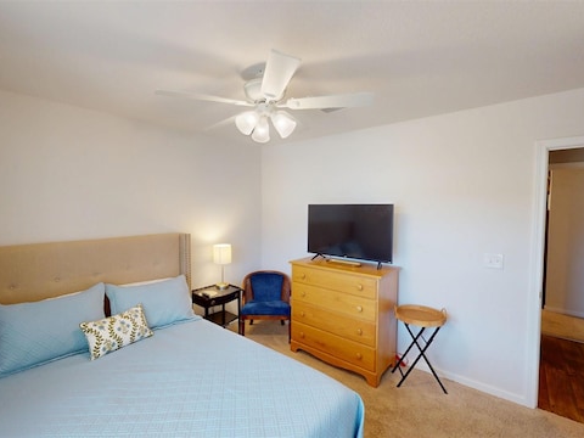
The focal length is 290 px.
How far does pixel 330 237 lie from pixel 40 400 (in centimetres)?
262

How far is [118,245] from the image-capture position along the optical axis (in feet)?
8.08

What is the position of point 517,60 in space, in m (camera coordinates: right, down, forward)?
(1.25, -0.89, 1.79)

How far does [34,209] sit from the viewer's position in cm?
206

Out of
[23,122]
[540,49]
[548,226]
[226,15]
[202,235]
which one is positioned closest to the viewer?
[226,15]

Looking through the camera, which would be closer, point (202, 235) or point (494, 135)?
point (494, 135)

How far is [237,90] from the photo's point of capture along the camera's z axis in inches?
79.2

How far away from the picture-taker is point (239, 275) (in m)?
3.80

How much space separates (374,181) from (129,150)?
2459 mm

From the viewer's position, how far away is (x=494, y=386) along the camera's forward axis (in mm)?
2650

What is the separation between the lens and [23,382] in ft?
4.96

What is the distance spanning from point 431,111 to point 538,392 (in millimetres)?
2523

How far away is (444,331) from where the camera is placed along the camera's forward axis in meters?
2.86

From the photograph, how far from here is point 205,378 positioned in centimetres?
166

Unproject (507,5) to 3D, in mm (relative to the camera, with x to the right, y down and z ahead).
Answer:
(871, -875, 1297)

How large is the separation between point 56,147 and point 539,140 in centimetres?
377

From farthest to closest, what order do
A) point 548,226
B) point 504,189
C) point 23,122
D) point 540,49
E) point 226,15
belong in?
point 548,226 → point 504,189 → point 23,122 → point 540,49 → point 226,15

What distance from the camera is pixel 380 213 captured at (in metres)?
2.91

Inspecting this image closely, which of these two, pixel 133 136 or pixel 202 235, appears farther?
pixel 202 235

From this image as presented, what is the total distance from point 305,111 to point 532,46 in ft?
4.71

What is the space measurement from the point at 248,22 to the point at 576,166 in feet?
14.7

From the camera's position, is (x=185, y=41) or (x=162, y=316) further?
(x=162, y=316)

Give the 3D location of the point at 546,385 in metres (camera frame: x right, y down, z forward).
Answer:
(2.19, 1.44, 2.79)
